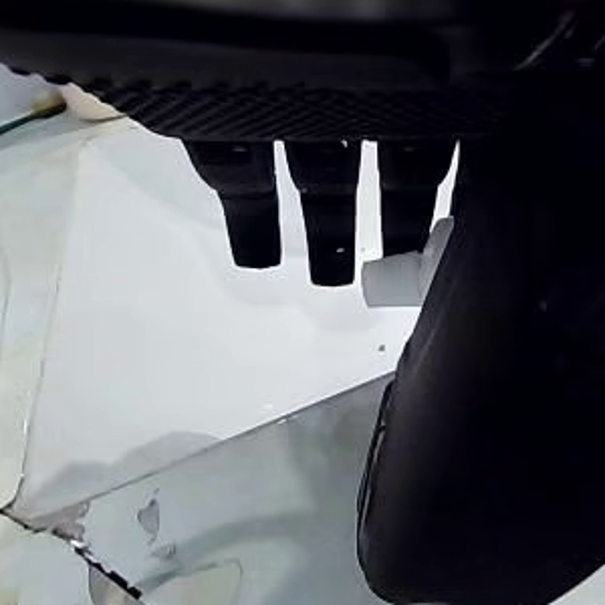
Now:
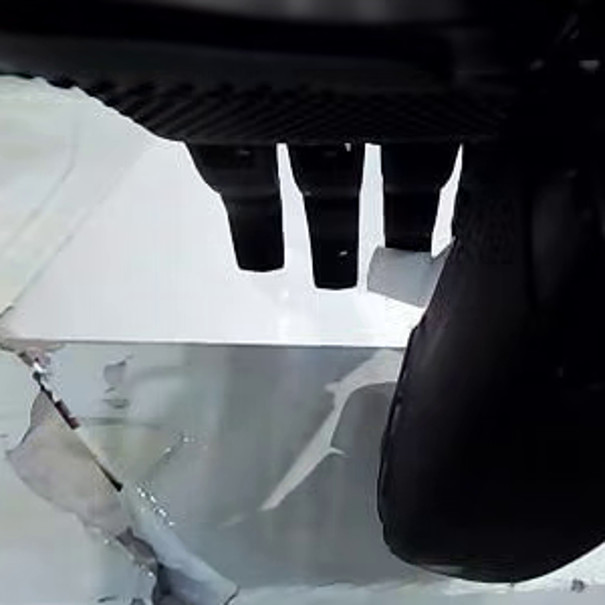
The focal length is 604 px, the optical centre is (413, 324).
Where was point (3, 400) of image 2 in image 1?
[59, 593]
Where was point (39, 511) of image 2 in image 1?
out of view
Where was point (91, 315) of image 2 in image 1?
[101, 457]
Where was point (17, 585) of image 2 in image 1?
out of view
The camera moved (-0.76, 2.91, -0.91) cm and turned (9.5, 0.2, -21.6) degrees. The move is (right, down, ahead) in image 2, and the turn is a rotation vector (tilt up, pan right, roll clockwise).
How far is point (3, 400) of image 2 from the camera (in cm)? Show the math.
Same point in image 1: (59, 593)
Lens distortion: small
Without the rotation = (59, 593) rotated by (-9.5, -0.2, 21.6) degrees = (-69, 554)
Parallax in y = 554 - 400 = 154 px
Pixels from centre = 554 - 324 = 230 px
Depth = (focal length * move down - pixels from centre * move ahead) / parallax = (604 * 2.91 - 230 * (-0.91)) / 154 = (1757.64 - (-209.3)) / 154 = 1966.94 / 154 = 12.8 cm
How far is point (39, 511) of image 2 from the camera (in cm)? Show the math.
Same point in image 1: out of view, so can't triangulate
Estimated depth: about 10.4 cm
